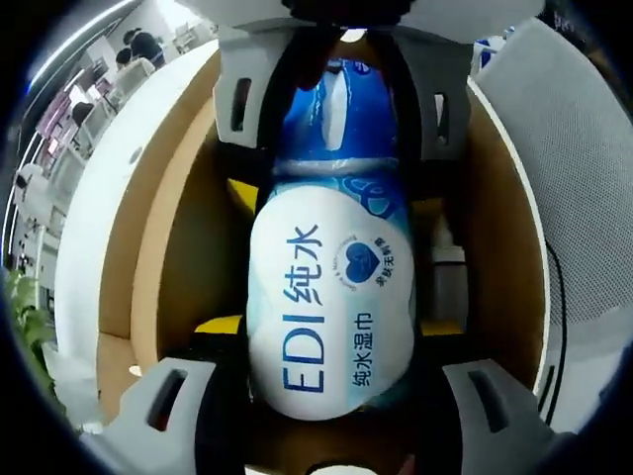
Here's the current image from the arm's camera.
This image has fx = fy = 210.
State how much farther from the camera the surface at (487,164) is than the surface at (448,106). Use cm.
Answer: 2.4
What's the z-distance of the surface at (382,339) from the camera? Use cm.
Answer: 7.4
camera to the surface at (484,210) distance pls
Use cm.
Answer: 9.7
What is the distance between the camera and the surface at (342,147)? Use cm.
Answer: 11.9
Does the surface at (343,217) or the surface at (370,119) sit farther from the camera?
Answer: surface at (370,119)
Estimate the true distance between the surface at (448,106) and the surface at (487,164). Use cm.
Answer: 5.0
